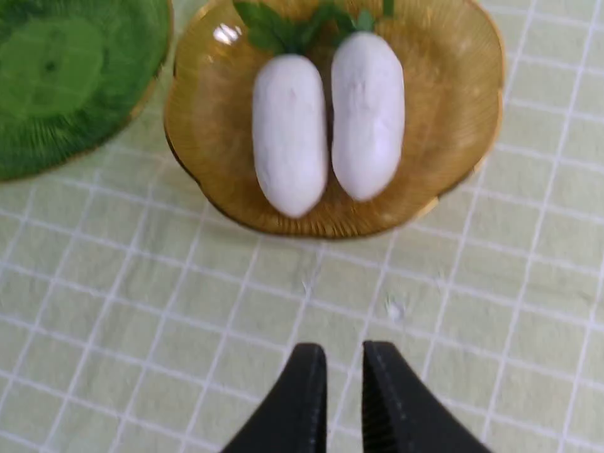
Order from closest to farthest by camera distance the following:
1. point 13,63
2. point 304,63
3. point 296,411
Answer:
point 296,411 → point 304,63 → point 13,63

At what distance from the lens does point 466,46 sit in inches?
16.79

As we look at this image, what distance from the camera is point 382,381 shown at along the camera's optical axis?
0.311 ft

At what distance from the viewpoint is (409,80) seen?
0.447m

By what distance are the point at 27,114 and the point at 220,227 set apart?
0.200 metres

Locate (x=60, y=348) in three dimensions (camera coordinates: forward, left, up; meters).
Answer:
(0.429, 0.178, -0.090)

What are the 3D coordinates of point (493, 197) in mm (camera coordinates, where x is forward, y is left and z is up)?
(413, -140, 21)

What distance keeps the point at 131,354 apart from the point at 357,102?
0.796 ft

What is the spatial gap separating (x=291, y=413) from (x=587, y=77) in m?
0.428

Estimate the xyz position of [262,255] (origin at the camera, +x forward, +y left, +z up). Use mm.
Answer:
(426, 29, -22)

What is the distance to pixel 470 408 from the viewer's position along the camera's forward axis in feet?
1.234

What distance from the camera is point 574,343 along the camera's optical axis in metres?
0.377

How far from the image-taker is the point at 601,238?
1.291ft

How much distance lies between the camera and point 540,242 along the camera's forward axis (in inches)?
15.70

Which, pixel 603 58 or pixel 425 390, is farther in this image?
pixel 603 58

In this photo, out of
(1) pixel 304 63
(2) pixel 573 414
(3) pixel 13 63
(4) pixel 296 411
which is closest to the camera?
(4) pixel 296 411

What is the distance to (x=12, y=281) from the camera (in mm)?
450

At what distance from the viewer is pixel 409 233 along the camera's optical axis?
1.359 ft

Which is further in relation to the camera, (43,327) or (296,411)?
(43,327)

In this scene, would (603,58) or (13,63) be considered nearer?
(603,58)

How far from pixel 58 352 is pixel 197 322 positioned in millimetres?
106

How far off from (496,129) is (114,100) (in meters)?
0.304

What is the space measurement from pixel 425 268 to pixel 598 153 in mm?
152
